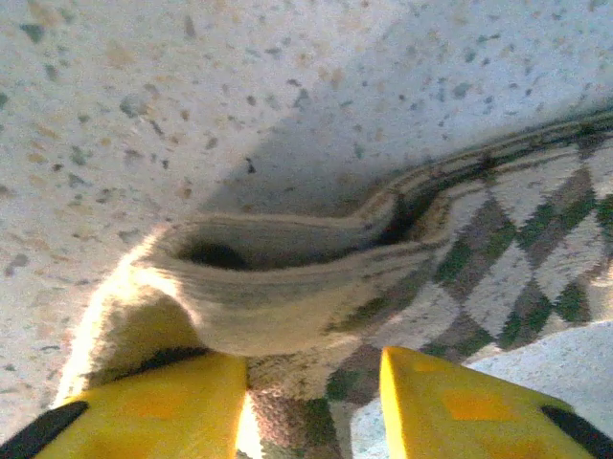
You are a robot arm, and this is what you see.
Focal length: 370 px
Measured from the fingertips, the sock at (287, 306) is 3.3 centimeters away.
